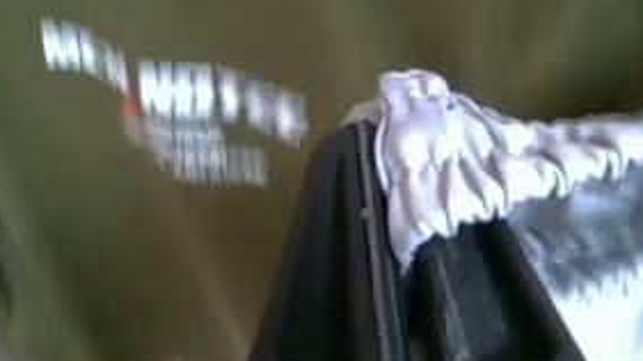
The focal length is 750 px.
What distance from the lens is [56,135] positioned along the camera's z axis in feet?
1.48

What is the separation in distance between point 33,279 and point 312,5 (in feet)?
1.16

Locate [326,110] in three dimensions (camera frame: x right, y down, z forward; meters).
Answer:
(0.001, -0.035, 0.370)

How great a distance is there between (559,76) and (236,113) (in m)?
0.17

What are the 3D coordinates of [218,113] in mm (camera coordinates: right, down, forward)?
(-56, -36, 399)

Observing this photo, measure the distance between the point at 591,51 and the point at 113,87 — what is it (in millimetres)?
250

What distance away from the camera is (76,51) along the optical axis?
39.9 cm

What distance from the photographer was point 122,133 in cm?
43.7

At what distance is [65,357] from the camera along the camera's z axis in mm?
656

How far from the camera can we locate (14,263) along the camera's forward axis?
1.827ft

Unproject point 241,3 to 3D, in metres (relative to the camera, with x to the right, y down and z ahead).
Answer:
(-0.038, -0.082, 0.343)

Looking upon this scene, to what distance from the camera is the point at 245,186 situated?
17.23 inches

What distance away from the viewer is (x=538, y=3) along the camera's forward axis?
0.960 ft

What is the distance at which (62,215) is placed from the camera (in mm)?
503

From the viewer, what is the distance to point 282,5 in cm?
33.6

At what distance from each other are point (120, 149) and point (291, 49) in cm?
15.1

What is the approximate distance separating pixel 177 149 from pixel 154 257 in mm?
129

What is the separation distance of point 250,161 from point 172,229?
11.0 centimetres
